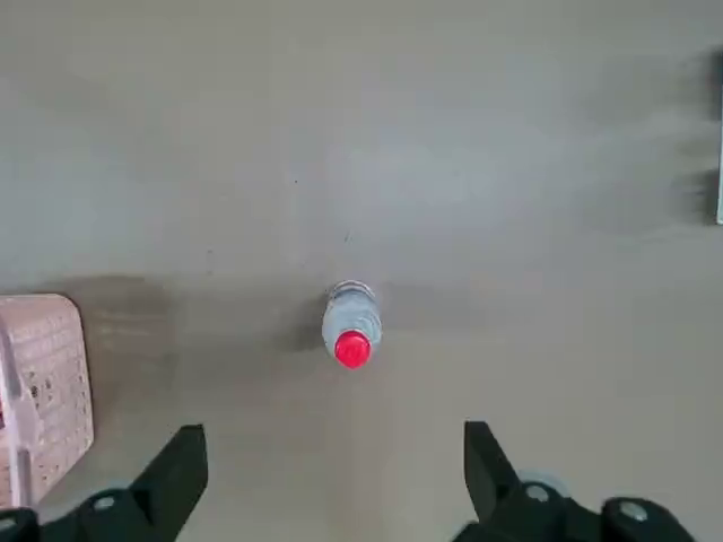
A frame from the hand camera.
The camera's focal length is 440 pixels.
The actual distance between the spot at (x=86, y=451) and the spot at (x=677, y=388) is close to 844 mm.
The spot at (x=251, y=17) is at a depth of 550 mm.
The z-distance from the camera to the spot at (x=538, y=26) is 552 mm.
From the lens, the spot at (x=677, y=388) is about 613 mm away.
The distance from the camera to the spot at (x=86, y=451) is 619 mm.
